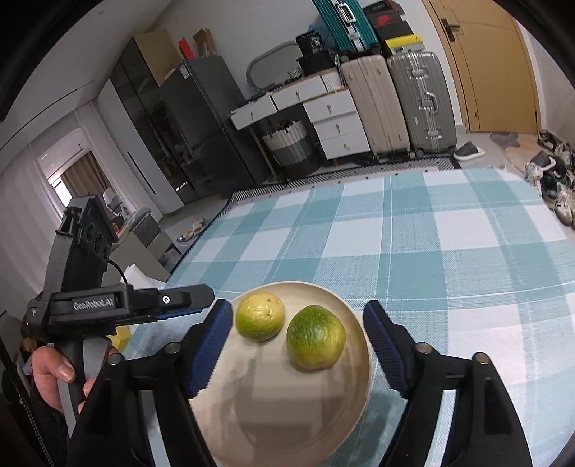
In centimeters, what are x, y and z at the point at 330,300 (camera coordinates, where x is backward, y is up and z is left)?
(-20.1, -4.8, -3.0)

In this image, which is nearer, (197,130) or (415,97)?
(415,97)

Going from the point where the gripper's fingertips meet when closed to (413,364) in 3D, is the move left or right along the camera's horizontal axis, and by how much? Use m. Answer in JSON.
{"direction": "right", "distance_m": 0.042}

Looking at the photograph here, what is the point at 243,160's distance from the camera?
1.785m

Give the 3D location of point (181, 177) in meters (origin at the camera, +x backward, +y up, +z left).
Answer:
(-2.340, 0.873, 1.425)

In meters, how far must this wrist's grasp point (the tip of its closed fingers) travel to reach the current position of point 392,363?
0.066

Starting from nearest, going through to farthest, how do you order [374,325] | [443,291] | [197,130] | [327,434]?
1. [374,325]
2. [327,434]
3. [443,291]
4. [197,130]

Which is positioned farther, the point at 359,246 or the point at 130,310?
the point at 359,246

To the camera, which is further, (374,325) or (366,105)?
(366,105)

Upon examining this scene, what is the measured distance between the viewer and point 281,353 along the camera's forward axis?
19.8 centimetres

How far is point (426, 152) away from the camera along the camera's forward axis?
1.198 meters

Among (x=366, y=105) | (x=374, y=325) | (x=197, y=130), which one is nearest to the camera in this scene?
(x=374, y=325)

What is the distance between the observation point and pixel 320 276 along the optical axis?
261 millimetres

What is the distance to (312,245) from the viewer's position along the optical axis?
310 mm

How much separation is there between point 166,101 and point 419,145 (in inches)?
87.22

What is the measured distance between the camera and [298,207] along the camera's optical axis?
16.11 inches

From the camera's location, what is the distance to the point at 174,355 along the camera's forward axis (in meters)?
0.069

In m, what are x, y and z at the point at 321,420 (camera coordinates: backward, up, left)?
(-0.136, -0.135, -0.018)

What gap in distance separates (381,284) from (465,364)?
0.515 ft

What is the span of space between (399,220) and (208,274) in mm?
321

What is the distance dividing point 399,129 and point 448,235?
52.21 inches

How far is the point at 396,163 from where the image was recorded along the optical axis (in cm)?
129.3

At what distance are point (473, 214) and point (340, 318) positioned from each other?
0.220 metres

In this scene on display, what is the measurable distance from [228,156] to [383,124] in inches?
51.16

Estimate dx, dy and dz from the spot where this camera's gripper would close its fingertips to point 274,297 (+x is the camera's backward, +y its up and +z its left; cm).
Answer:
(-8.1, -1.0, 2.4)

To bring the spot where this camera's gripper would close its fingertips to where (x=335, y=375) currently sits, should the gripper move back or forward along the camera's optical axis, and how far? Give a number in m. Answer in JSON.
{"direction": "forward", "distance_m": 0.032}

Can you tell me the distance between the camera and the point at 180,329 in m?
0.290
